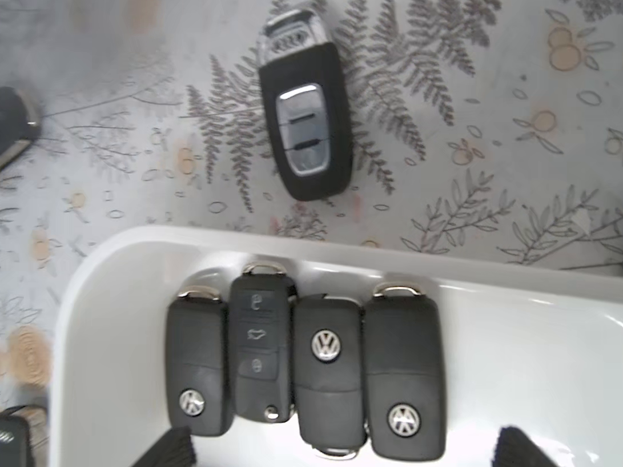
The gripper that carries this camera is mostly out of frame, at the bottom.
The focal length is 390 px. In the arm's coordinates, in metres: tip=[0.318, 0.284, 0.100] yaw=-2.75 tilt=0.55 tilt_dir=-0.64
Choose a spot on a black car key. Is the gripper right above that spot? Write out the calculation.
Black car key: at (402, 342)
Spot straight below the gripper: (391, 363)
Offset right in the picture: about 0.004 m
Offset up in the picture: about 0.008 m
Picture right, in the arm's axes = (cos(yaw), sin(yaw)) = (cos(-2.75), sin(-2.75)) = (-0.924, -0.382)
Picture up, in the arm's axes = (-sin(yaw), cos(yaw)) = (0.382, -0.924)
Move = offset right * picture right + offset up * picture up = 0.004 * (-0.924, -0.382) + 0.008 * (0.382, -0.924) = (-0.001, -0.009) m
Goal = tip + move = (0.318, 0.284) + (-0.001, -0.009) = (0.317, 0.275) m
Distance to move = sqrt((-0.001)^2 + (-0.009)^2) = 0.009 m
Lined up (within 0.02 m)? 0.009 < 0.02, so yes
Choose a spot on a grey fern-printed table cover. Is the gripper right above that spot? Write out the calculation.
Grey fern-printed table cover: at (605, 55)
Spot straight below the gripper: (391, 363)
Offset right in the picture: about 0.080 m
Offset up in the picture: about 0.115 m
Picture right, in the arm's axes = (cos(yaw), sin(yaw)) = (cos(-2.75), sin(-2.75)) = (-0.924, -0.382)
Picture up, in the arm's axes = (-sin(yaw), cos(yaw)) = (0.382, -0.924)
Move = offset right * picture right + offset up * picture up = 0.080 * (-0.924, -0.382) + 0.115 * (0.382, -0.924) = (-0.030, -0.137) m
Goal = tip + move = (0.318, 0.284) + (-0.030, -0.137) = (0.288, 0.147) m
Distance to move = sqrt((-0.030)^2 + (-0.137)^2) = 0.140 m
Lined up (within 0.02 m)? 0.140 >= 0.02, so no
